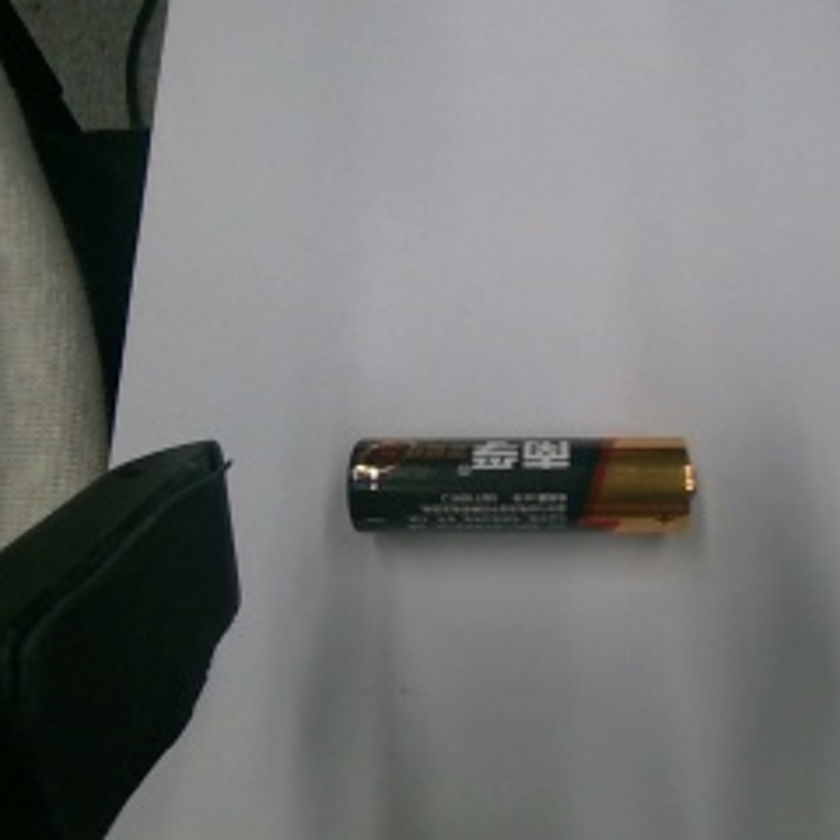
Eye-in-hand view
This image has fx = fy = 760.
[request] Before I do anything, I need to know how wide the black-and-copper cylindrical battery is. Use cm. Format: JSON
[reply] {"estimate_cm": 1.3}
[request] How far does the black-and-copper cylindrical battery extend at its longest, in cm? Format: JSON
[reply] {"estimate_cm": 4.9}
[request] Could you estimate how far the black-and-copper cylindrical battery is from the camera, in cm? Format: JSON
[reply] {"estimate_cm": 10.8}
